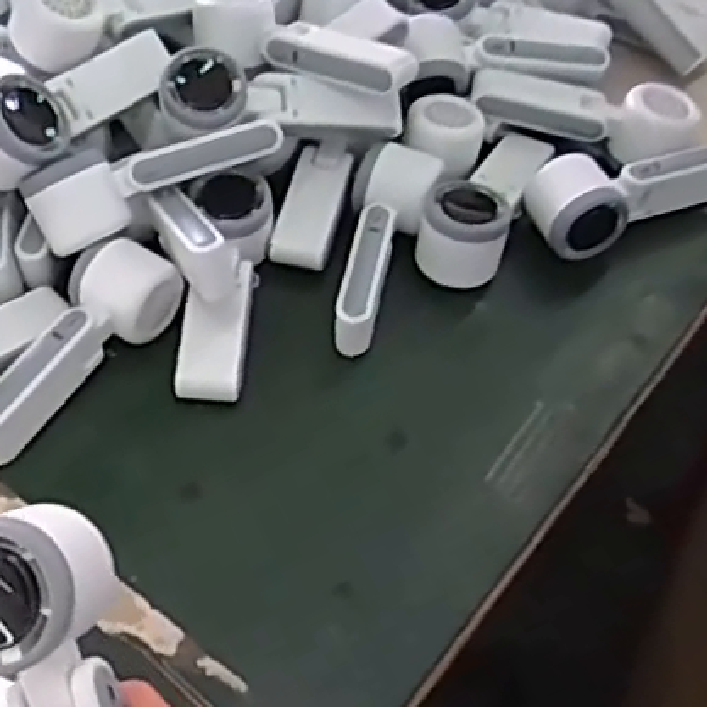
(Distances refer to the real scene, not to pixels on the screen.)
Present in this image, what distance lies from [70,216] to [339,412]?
21.6 centimetres

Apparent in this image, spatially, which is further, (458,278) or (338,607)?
(458,278)

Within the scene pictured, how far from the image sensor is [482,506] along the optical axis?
1.903 feet

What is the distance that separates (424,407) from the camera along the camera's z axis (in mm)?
624

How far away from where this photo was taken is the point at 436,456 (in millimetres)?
602

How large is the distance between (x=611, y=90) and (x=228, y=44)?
35.4 centimetres

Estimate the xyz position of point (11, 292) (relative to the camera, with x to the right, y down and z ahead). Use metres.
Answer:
(-0.231, -0.041, 0.642)

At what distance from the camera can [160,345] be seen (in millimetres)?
621

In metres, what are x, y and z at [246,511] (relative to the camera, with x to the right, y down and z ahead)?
(-0.062, 0.091, 0.555)

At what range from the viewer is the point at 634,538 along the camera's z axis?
1457 mm

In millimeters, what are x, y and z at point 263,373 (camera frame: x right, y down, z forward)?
(-58, 13, 624)

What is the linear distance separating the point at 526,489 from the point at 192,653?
0.217m

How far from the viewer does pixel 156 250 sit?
0.654 metres

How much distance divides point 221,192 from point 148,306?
100 millimetres

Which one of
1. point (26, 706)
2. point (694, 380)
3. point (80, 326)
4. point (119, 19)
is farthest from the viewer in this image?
point (694, 380)

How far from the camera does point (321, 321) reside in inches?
25.74

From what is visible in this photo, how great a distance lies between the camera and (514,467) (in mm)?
592

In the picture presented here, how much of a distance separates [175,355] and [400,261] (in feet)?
0.581

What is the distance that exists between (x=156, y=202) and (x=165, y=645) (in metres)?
0.279

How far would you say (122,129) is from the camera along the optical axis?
2.414ft

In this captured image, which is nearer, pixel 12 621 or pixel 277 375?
pixel 12 621

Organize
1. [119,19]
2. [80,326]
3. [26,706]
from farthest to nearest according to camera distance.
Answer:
[119,19], [80,326], [26,706]

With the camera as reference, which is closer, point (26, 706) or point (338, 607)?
point (26, 706)
